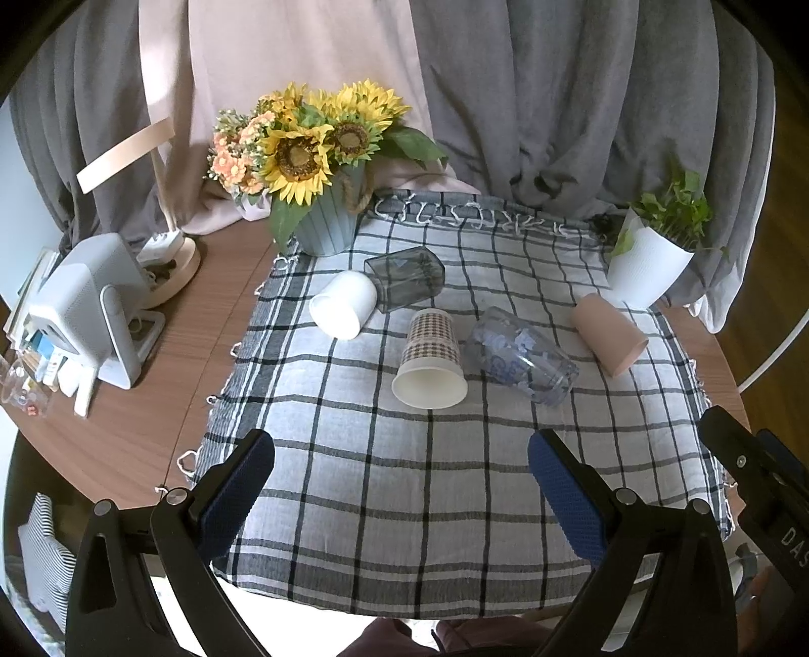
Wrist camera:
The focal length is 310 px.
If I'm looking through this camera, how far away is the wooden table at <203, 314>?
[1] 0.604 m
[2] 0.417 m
2
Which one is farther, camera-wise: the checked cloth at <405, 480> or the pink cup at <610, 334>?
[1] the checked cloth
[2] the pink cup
2
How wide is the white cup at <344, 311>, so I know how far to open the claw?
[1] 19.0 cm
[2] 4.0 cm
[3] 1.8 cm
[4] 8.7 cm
4
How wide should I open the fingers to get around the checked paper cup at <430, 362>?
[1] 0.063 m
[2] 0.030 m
1
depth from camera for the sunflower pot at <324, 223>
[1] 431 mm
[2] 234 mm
1
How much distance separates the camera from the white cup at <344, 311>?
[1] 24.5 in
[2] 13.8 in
2
